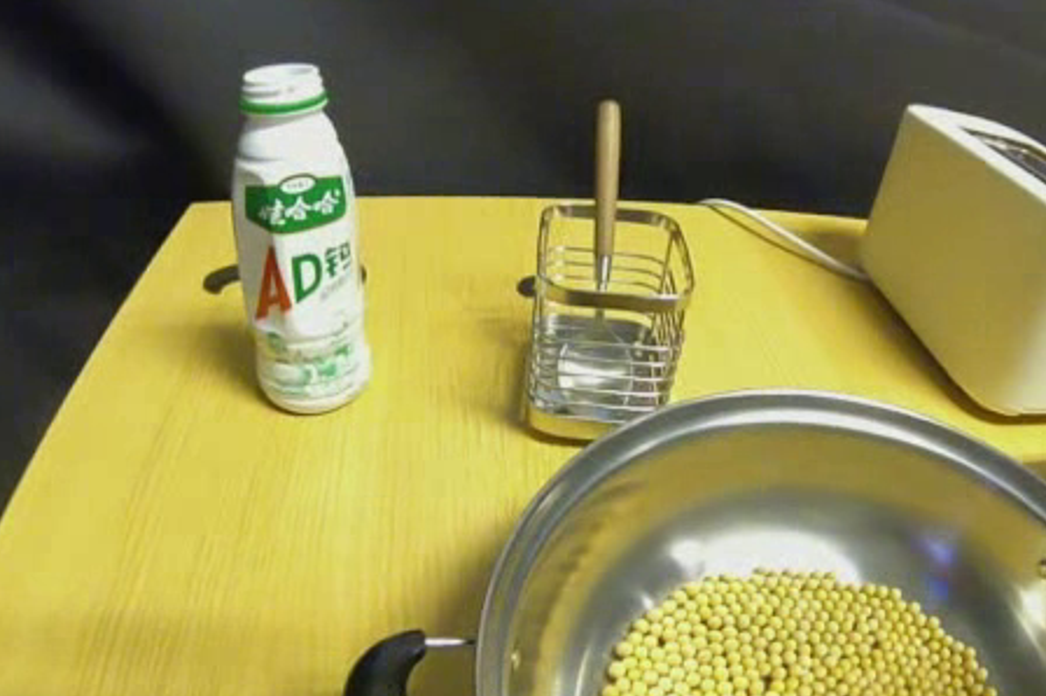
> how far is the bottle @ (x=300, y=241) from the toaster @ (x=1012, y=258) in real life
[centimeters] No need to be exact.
around 41 centimeters
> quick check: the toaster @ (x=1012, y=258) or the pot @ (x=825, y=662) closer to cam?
the pot
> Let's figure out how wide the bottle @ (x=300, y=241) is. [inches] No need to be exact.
around 2 inches
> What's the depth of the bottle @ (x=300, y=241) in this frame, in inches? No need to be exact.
around 13 inches
